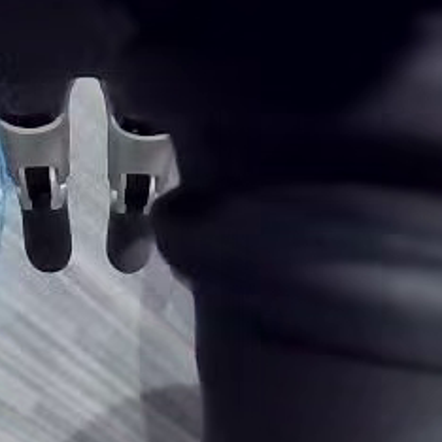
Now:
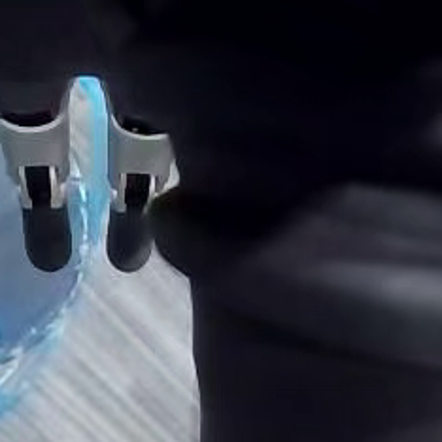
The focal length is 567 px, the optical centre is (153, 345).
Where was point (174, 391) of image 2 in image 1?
[120, 336]
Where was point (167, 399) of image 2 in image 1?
[113, 344]
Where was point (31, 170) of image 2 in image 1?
on the gripper
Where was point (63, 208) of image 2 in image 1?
on the gripper
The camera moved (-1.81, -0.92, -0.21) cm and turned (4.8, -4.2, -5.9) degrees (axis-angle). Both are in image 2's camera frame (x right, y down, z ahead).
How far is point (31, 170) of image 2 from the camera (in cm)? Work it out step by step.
Same point in image 1: it moves with the camera, so can't triangulate
Depth ~ 14.8 cm
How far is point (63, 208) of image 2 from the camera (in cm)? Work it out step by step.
Same point in image 1: it moves with the camera, so can't triangulate
Depth ~ 16.5 cm
